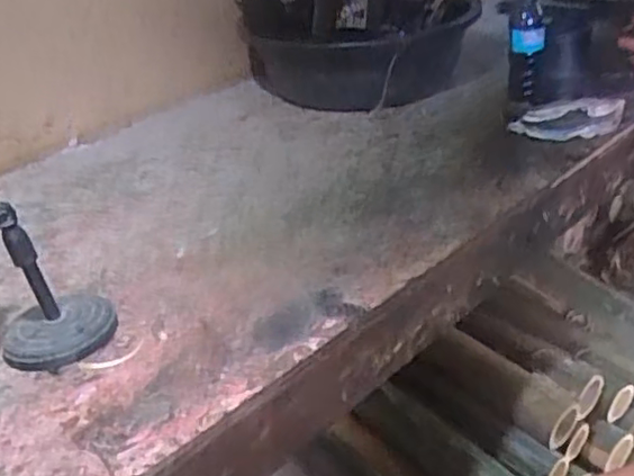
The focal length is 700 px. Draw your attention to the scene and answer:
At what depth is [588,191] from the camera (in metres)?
1.029

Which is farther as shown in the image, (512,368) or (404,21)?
(404,21)

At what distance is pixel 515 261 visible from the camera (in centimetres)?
92.3

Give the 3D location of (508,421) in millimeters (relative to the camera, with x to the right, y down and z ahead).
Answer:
(274, 262, 988)

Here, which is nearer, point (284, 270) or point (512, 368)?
point (284, 270)

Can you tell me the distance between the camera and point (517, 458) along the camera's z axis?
99.2cm

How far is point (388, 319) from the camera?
74.0cm

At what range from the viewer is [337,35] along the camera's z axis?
1104 millimetres

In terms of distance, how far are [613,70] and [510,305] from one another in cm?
48.9

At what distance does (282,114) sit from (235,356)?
2.225 ft

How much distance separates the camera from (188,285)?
0.775 metres

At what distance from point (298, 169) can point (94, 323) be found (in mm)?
412

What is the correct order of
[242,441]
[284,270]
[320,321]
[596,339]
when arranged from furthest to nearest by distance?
1. [596,339]
2. [284,270]
3. [320,321]
4. [242,441]

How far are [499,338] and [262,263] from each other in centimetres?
50.2

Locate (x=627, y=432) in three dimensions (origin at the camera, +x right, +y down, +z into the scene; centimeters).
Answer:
(49.1, 30.7, 108.5)

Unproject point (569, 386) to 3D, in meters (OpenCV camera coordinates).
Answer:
(0.375, 0.221, 1.026)

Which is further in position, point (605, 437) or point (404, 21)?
point (404, 21)

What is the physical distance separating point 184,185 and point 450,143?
40.2cm

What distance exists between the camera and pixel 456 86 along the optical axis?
52.86 inches

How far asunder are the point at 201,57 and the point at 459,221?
63.9 cm

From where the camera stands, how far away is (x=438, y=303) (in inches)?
31.65

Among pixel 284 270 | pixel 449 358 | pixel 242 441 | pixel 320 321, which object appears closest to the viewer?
pixel 242 441

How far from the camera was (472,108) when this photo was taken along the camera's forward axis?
4.012 ft
